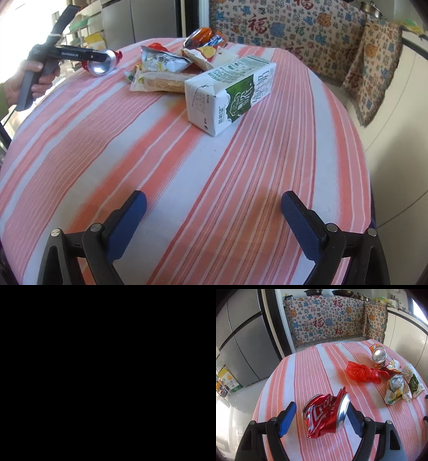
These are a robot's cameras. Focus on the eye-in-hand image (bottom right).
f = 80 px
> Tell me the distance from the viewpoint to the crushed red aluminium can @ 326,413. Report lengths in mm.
96 millimeters
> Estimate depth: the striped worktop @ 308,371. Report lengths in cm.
20.9 centimeters
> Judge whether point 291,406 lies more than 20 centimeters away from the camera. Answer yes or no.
No
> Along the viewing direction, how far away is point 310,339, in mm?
818 millimeters
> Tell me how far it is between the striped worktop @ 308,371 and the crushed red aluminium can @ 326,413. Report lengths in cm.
13.6 centimeters
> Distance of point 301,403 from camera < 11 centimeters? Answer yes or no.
No
